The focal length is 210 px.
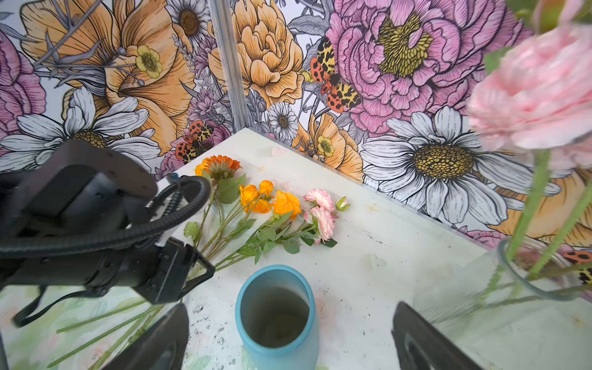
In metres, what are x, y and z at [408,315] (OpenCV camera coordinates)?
(0.046, 0.044, 0.081)

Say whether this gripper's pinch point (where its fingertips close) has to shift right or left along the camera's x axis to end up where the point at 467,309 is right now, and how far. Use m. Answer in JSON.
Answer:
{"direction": "right", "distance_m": 0.242}

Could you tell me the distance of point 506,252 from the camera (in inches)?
9.06

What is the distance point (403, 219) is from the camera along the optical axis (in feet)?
1.638

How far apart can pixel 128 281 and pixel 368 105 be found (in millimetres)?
514

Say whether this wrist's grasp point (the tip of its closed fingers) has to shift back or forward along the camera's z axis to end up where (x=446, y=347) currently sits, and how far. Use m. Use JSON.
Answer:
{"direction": "back", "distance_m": 0.028}

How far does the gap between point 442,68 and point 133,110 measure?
0.680m

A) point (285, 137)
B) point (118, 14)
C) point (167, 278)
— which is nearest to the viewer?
point (167, 278)

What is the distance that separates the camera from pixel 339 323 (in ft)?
1.195

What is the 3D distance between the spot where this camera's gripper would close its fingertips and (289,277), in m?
0.114

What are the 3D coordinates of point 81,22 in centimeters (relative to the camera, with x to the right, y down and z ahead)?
(-39.9, -31.4, 39.9)

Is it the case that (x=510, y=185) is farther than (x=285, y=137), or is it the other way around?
(x=285, y=137)

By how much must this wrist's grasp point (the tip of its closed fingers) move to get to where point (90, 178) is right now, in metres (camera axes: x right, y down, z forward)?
(-0.151, -0.064, 0.063)

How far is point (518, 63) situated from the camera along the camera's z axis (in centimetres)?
13.3

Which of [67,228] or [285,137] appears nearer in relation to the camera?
[67,228]

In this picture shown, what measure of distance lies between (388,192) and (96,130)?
73.9 centimetres

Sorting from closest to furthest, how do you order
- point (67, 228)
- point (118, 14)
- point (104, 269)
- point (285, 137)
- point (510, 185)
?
1. point (67, 228)
2. point (104, 269)
3. point (510, 185)
4. point (118, 14)
5. point (285, 137)

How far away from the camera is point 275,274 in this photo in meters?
0.207

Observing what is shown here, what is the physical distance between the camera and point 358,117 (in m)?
0.505

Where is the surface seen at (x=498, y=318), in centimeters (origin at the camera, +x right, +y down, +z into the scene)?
(25.5, 13.9, 25.3)

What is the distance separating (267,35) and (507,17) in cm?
46.9

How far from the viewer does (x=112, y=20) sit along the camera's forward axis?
0.428m

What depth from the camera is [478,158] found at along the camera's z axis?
39.1cm

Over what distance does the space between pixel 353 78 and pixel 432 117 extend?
17.9 cm

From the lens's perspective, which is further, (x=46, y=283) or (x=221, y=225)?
(x=221, y=225)

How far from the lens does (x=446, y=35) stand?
0.331 m

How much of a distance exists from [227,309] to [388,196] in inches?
18.52
